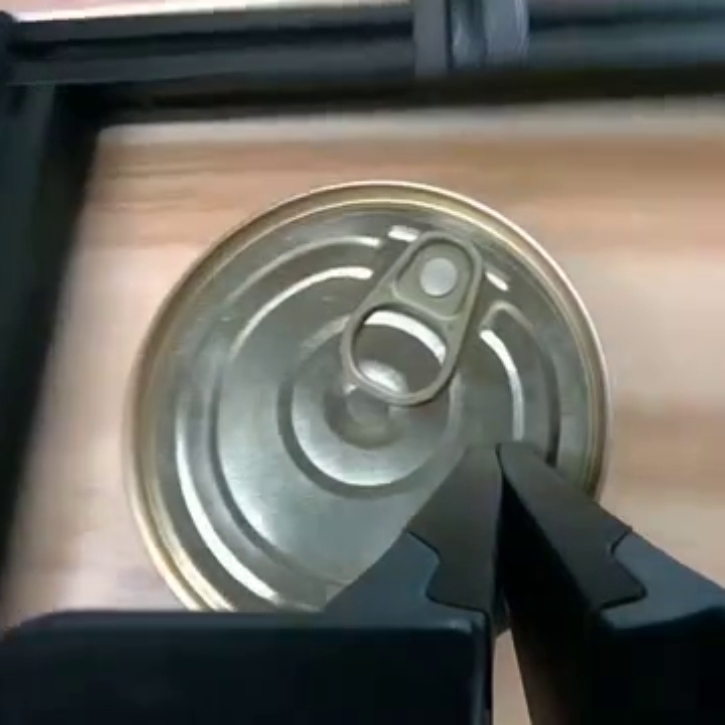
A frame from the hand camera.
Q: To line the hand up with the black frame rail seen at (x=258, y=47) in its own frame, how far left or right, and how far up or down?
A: 5.3 cm to the left and 7.4 cm up
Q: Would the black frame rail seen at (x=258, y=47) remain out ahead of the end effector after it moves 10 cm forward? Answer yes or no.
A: no
